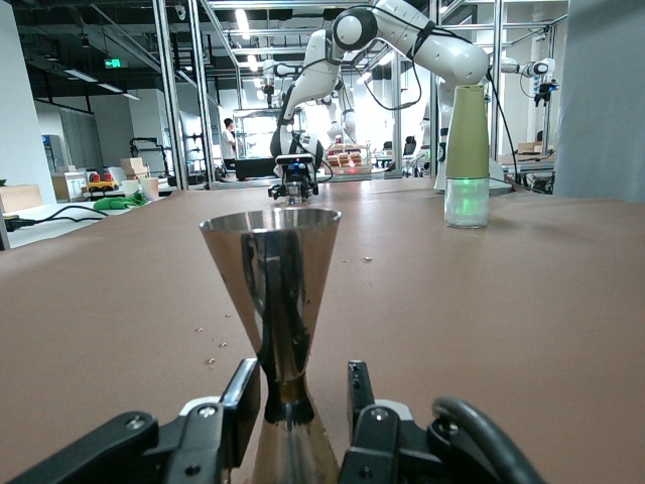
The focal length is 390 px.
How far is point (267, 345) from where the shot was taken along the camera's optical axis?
0.13 m

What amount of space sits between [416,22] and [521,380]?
39.14 inches

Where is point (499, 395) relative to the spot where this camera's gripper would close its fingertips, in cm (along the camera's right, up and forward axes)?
(10.8, -2.1, 5.3)

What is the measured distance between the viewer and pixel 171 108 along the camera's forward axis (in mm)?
1657

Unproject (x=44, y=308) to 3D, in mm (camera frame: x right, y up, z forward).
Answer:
(-287, -63, 396)

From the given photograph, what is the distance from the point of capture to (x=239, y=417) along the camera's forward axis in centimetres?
13.1

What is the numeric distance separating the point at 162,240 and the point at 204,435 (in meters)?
0.66

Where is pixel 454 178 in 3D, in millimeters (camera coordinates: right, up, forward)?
(218, 114, 662)

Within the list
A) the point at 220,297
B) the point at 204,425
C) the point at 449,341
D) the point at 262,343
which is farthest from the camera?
the point at 220,297

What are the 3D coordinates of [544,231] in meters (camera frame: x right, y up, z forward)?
(0.338, 0.023, 0.598)

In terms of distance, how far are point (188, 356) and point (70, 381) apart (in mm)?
76

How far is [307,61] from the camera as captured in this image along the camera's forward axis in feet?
3.76

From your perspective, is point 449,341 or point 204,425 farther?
point 449,341

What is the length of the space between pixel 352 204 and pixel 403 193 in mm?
268

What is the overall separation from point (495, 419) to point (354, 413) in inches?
4.40

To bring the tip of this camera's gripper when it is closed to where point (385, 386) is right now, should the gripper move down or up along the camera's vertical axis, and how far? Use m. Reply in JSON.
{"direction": "down", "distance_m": 0.021}

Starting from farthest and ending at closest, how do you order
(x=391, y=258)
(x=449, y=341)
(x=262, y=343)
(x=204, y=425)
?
(x=391, y=258) → (x=449, y=341) → (x=262, y=343) → (x=204, y=425)

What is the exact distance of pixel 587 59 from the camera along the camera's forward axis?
1.65 meters

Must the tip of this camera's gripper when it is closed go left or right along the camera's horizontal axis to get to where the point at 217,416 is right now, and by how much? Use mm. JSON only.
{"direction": "left", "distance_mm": 22}

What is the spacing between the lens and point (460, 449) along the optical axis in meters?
0.10

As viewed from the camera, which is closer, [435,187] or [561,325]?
[561,325]

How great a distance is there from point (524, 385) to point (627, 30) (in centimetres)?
182.3

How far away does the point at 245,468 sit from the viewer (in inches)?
6.92

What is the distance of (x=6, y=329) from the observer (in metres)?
0.35

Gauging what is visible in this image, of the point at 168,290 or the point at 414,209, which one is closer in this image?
the point at 168,290

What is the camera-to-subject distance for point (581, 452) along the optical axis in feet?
0.57

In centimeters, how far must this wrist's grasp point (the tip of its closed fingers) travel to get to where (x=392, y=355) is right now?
11.8
